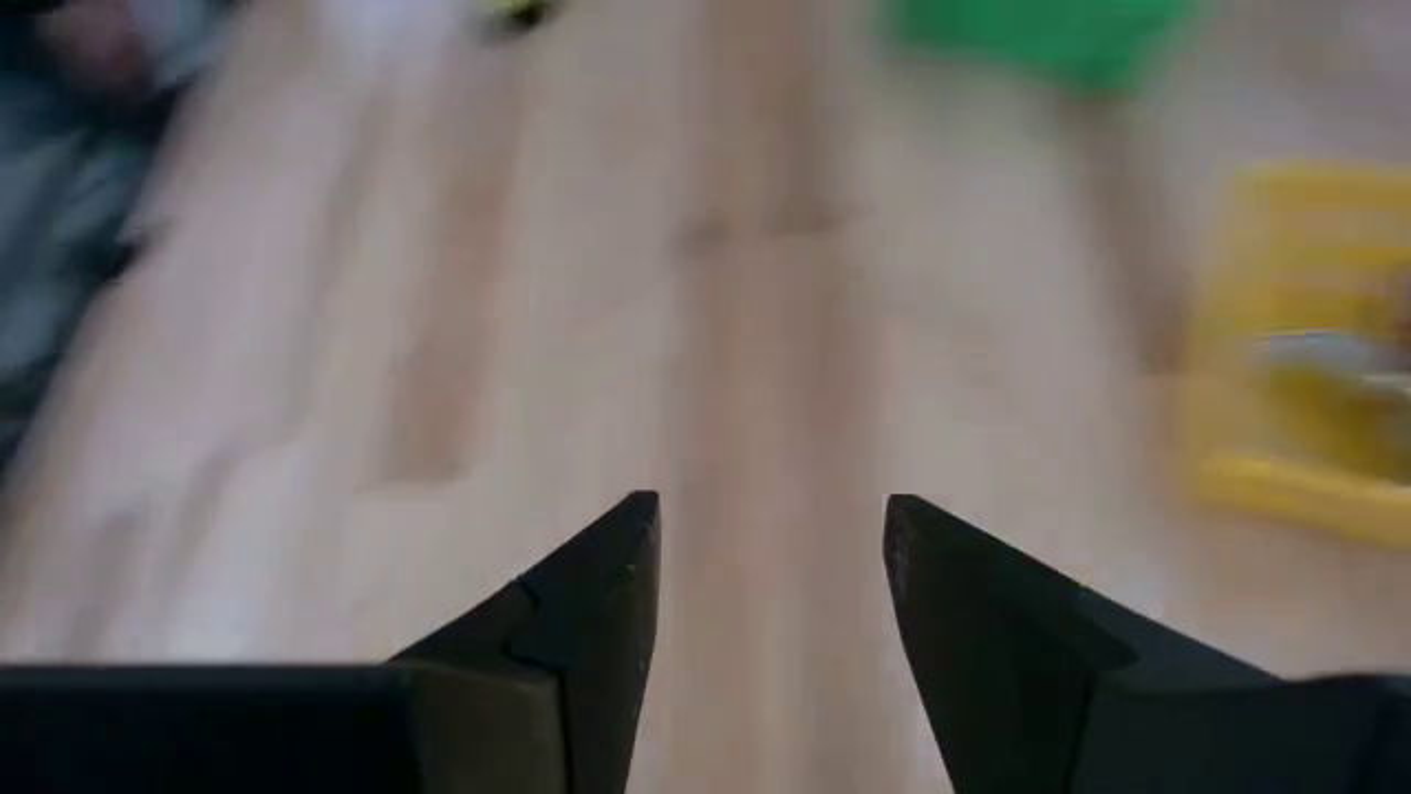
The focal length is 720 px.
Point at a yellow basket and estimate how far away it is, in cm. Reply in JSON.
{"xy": [1319, 287], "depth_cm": 25.9}
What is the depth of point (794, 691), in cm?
24.1
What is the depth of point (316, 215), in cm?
38.3
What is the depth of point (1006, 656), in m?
0.07
